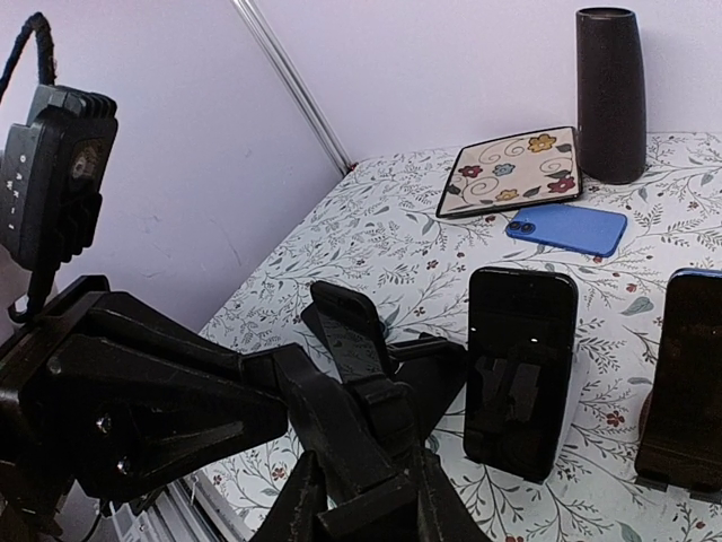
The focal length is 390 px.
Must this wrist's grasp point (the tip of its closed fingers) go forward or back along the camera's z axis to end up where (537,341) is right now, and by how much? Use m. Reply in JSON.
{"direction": "forward", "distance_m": 0.117}

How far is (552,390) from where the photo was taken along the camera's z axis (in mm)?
207

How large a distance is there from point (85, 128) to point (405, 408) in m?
0.119

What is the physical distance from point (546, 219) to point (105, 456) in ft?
1.552

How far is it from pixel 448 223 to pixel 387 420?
47.3cm

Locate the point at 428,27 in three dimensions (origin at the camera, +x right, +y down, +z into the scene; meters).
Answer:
(0.113, -0.412, 0.563)

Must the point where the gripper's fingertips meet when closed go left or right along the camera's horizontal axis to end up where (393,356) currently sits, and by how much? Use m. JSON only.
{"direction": "right", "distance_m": 0.024}

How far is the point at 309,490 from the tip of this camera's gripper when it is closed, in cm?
2.6

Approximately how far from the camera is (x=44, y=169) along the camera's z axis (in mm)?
75

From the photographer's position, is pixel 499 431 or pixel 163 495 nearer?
pixel 499 431

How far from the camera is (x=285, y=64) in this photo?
2.620 feet

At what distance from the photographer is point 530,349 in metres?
0.214

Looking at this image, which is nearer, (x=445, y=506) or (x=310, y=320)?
(x=445, y=506)

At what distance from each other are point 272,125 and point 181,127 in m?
0.219

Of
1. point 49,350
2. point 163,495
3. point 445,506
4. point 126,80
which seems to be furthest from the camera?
point 126,80

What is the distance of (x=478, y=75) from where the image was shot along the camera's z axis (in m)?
0.580

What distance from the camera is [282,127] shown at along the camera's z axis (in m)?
0.840

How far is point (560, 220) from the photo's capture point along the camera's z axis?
41.9 centimetres

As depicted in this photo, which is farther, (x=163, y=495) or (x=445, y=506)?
(x=163, y=495)

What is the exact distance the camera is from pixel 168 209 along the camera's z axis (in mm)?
683

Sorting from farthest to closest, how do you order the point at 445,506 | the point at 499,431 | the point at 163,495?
the point at 163,495 → the point at 499,431 → the point at 445,506

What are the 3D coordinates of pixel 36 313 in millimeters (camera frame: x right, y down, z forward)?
(-116, 16, 102)

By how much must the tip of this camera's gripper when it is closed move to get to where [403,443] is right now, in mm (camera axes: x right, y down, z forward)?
(10, -4, 5)

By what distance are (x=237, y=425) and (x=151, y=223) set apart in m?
0.667

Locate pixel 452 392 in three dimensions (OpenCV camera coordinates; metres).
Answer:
(0.083, 0.113, 0.335)

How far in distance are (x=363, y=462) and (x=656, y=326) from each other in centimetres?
32.1

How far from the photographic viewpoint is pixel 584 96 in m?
0.373
